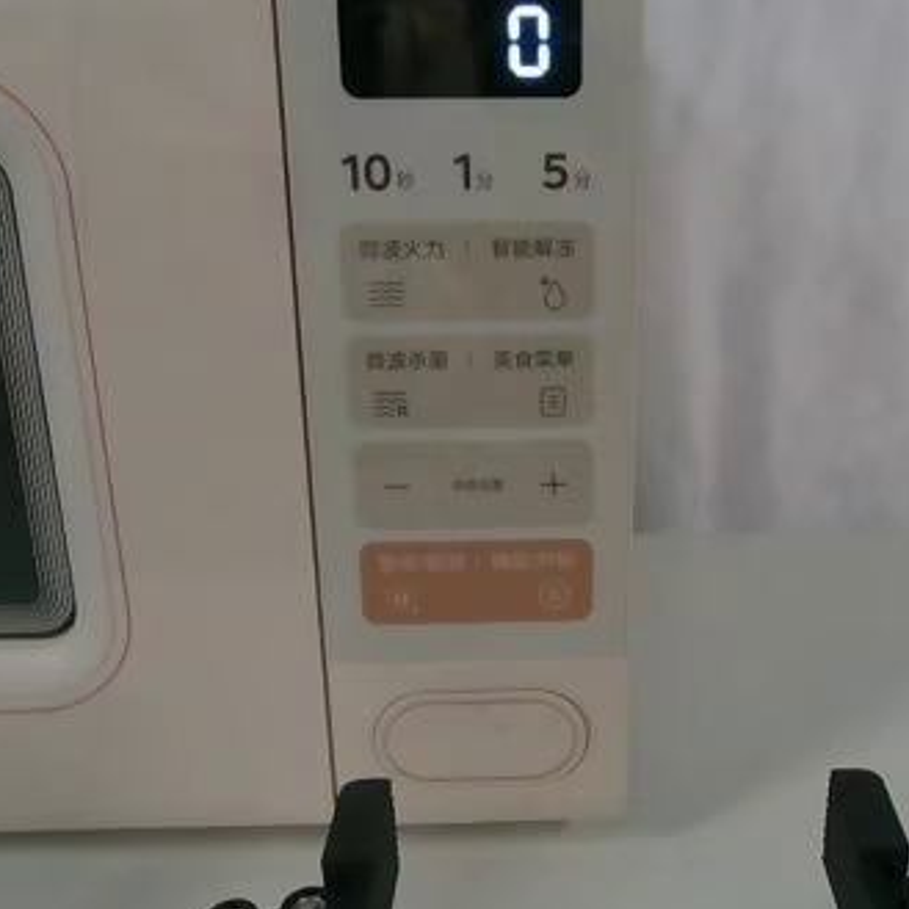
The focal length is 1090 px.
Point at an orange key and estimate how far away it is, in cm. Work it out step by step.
Pixel: (479, 584)
Endpoints: (363, 581), (592, 581)
Apparent size = 592 − 363 = 229 px
Physical size ≈ 5.8 cm
Depth = focal length × physical size ÷ apparent size = 1090 × 5.8 ÷ 229 = 27.6 cm
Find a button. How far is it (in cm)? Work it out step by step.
Pixel: (479, 736)
Endpoints: (374, 739), (587, 733)
Apparent size = √((587 − 374)² + (739 − 733)²) = 213 px
Physical size ≈ 5.7 cm
Depth = focal length × physical size ÷ apparent size = 1090 × 5.7 ÷ 213 = 29.2 cm
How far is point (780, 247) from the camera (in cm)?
57.1
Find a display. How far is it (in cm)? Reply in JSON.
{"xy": [457, 42], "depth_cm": 23.5}
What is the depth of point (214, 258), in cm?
24.9
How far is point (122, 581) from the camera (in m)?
0.28
